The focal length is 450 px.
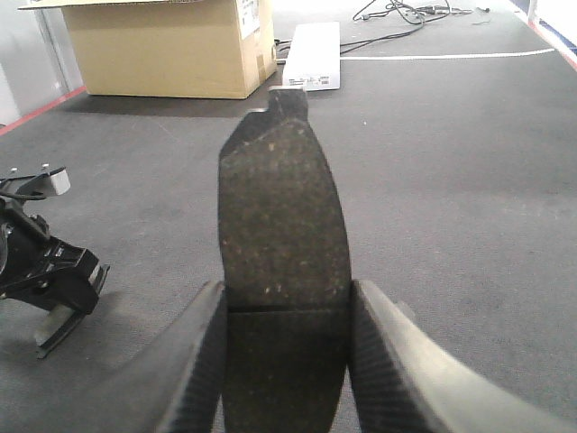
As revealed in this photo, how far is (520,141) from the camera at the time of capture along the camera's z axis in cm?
76.7

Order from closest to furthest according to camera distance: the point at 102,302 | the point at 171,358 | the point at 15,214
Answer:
the point at 171,358
the point at 15,214
the point at 102,302

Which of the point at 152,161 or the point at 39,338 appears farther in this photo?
the point at 152,161

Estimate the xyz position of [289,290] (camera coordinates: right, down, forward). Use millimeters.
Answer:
(1, 25, 123)

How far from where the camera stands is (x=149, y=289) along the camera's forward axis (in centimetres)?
52.1

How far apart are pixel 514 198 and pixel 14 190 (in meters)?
0.59

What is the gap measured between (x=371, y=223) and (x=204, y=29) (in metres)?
0.66

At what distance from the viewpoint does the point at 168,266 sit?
0.55 metres

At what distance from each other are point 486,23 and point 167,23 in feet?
3.65

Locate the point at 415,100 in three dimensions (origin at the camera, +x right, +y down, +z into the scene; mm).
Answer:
(279, -222, 977)

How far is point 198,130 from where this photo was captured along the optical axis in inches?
36.80

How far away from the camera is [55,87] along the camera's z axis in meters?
1.25

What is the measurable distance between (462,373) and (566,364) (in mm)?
395

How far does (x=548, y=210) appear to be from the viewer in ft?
1.93

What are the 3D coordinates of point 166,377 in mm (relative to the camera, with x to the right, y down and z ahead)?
(-20, 29, 75)

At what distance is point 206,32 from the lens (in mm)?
1005

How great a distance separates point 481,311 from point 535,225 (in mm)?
182

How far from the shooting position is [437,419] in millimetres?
63

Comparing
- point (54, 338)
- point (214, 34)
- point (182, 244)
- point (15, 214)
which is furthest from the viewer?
point (214, 34)

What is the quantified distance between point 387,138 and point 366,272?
38.1 centimetres

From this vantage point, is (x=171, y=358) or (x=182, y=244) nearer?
(x=171, y=358)

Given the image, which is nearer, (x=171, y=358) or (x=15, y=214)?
(x=171, y=358)

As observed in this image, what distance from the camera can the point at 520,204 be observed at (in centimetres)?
60.5
